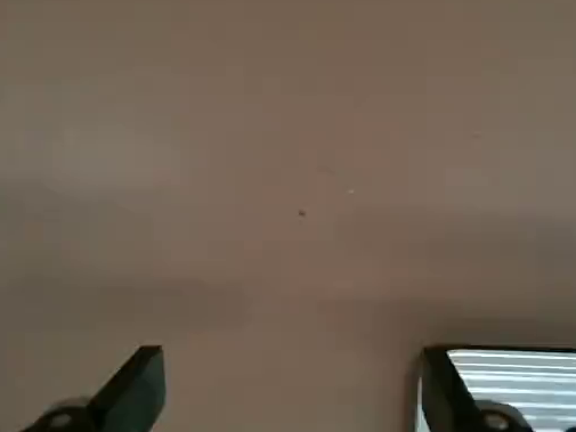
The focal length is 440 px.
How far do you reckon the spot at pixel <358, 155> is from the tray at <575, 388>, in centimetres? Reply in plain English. The distance from the spot at pixel <358, 155> to the tray at <575, 388> is 23.8 centimetres.
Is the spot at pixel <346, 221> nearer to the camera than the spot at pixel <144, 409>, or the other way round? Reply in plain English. Of the spot at pixel <346, 221> and the spot at pixel <144, 409>, the one nearer the lens is the spot at pixel <144, 409>.
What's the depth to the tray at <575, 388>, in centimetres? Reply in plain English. The depth of the tray at <575, 388> is 31.5 centimetres.
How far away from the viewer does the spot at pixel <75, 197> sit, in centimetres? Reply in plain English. The spot at pixel <75, 197> is at a depth of 33.0 centimetres.
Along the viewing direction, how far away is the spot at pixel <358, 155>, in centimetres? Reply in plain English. The spot at pixel <358, 155> lies at roughly 31.8 centimetres from the camera.
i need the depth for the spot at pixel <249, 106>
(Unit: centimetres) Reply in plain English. Looking through the camera, the spot at pixel <249, 106> is about 32.0 centimetres away.
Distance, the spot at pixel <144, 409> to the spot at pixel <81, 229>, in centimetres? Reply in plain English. The real-world distance between the spot at pixel <144, 409> and the spot at pixel <81, 229> is approximately 23.4 centimetres.
